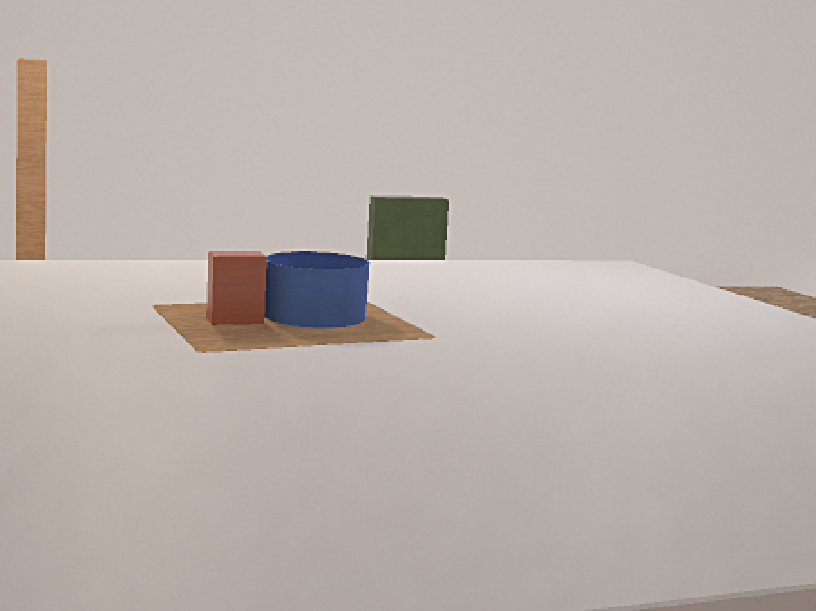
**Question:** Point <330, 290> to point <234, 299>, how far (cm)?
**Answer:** 11

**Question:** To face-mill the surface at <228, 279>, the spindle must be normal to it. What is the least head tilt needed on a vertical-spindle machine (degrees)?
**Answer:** 90

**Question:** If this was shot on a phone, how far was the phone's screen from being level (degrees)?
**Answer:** 78

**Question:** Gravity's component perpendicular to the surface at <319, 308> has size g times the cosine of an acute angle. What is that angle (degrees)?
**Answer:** 88

